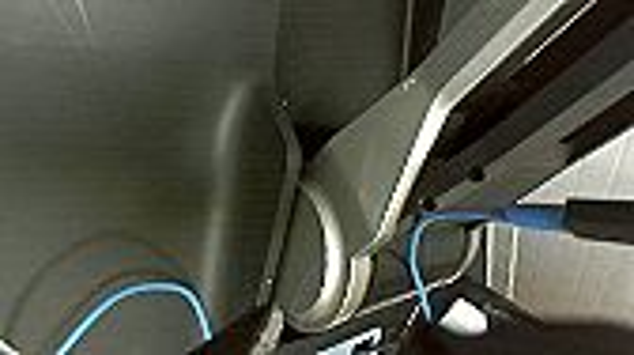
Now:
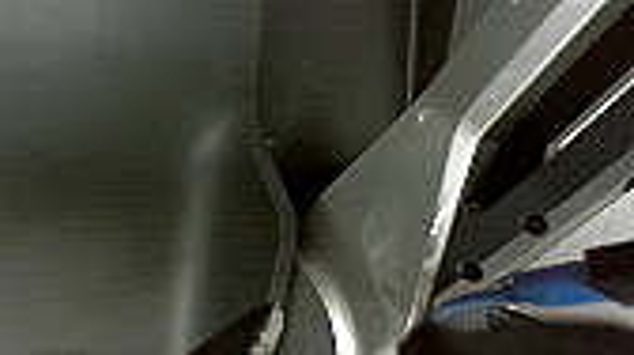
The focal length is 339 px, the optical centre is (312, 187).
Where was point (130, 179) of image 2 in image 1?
[182, 115]
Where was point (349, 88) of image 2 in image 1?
[351, 64]
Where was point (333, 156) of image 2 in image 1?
[335, 120]
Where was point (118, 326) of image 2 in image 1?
[168, 224]
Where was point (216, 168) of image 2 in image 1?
[243, 113]
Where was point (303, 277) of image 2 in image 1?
[304, 198]
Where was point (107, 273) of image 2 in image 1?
[163, 183]
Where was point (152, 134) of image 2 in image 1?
[199, 83]
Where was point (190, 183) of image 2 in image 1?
[223, 123]
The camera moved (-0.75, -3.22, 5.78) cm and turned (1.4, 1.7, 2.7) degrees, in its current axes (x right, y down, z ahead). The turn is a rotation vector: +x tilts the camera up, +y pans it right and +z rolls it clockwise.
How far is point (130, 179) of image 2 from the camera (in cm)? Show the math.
Match in image 1: (182, 115)
Lens distortion: small
Without the rotation = (182, 115) rotated by (-1.4, -1.7, -2.7) degrees = (168, 129)
Parallax in y = 129 - 179 = -50 px
Pixels from centre = 129 - 187 = -58 px
Depth = (focal length × move down - pixels from centre × move ahead) / parallax = (339 × (-3.22) - (-58) × 5.78) / (-50) = (-1091.58 - (-335.24)) / (-50) = -756.34 / (-50) = 15.1 cm
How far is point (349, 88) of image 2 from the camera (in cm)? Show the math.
Match in image 1: (351, 64)
Lens distortion: small
Without the rotation = (351, 64) rotated by (-1.4, -1.7, -2.7) degrees = (335, 72)
Parallax in y = 72 - 88 = -16 px
Pixels from centre = 72 - 187 = -115 px
Depth = (focal length × move down - pixels from centre × move ahead) / parallax = (339 × (-3.22) - (-115) × 5.78) / (-16) = (-1091.58 - (-664.7)) / (-16) = -426.88 / (-16) = 26.7 cm
